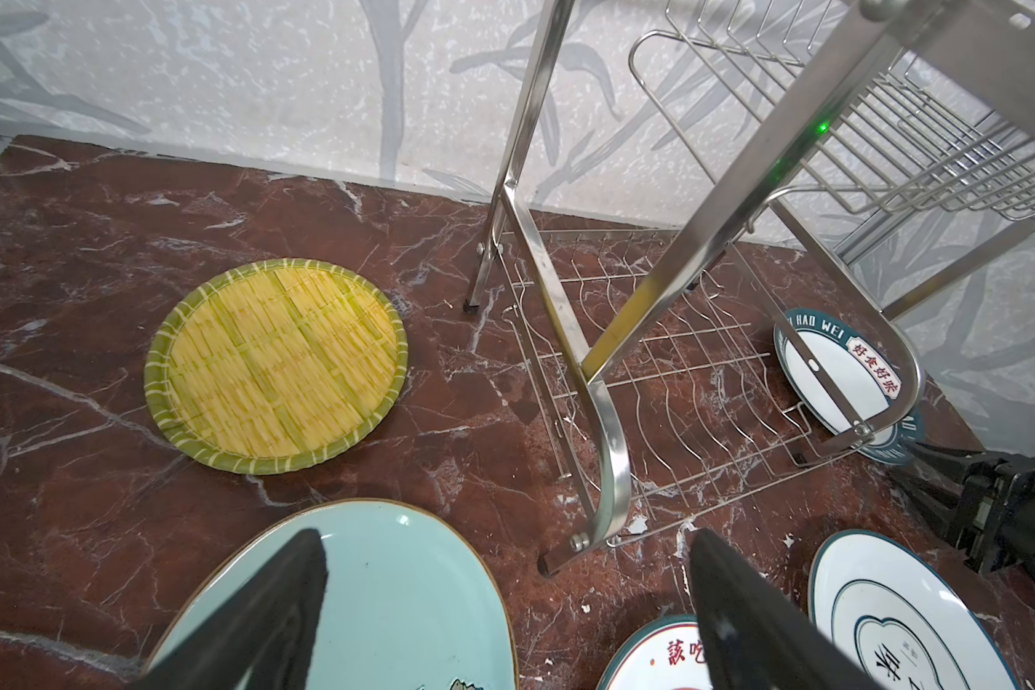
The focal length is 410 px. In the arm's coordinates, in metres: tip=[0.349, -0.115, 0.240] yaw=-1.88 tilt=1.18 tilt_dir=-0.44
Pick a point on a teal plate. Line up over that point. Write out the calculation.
Teal plate: at (413, 626)
Going straight down, the gripper lands at: (403, 641)
Error right in the picture ≈ 0.006 m
Error up in the picture ≈ 0.007 m
Picture right, in the arm's axes = (cos(yaw), sin(yaw)) = (cos(-1.88), sin(-1.88)) = (-0.304, -0.953)
Picture up, in the arm's axes = (-sin(yaw), cos(yaw)) = (0.953, -0.304)
Move = error right × picture right + error up × picture up = 0.006 × (-0.304, -0.953) + 0.007 × (0.953, -0.304) = (0.005, -0.008) m
Target = tip + move = (0.349, -0.115) + (0.005, -0.008) = (0.354, -0.123) m
Length of the move = √(0.005² + (-0.008)²) = 0.009 m
Lined up already (within 0.02 m)? 0.009 < 0.02, so yes
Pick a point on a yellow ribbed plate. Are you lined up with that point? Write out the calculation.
Yellow ribbed plate: at (278, 353)
Going straight down, the gripper lands at: (403, 641)
Error right in the picture ≈ -0.126 m
Error up in the picture ≈ 0.176 m
Picture right, in the arm's axes = (cos(yaw), sin(yaw)) = (cos(-1.88), sin(-1.88)) = (-0.304, -0.953)
Picture up, in the arm's axes = (-sin(yaw), cos(yaw)) = (0.953, -0.304)
Move = error right × picture right + error up × picture up = -0.126 × (-0.304, -0.953) + 0.176 × (0.953, -0.304) = (0.206, 0.067) m
Target = tip + move = (0.349, -0.115) + (0.206, 0.067) = (0.555, -0.048) m
Length of the move = √(0.206² + 0.067²) = 0.217 m
Lined up (within 0.02 m)? 0.217 ≥ 0.02, so no
